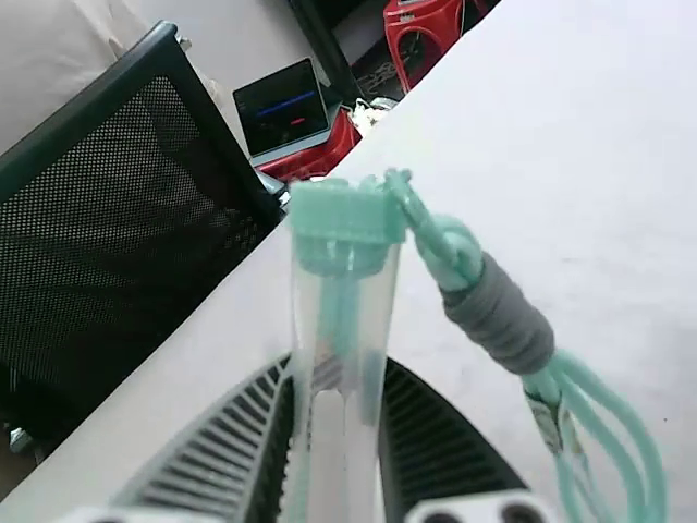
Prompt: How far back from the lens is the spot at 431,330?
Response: 28.1 centimetres

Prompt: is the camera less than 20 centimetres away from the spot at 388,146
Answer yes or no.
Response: no

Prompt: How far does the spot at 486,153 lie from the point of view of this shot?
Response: 35.7 centimetres

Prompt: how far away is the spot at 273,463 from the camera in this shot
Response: 8.9 centimetres

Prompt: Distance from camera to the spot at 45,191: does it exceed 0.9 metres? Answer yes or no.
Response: no

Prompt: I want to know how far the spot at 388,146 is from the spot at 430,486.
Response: 36.3 centimetres

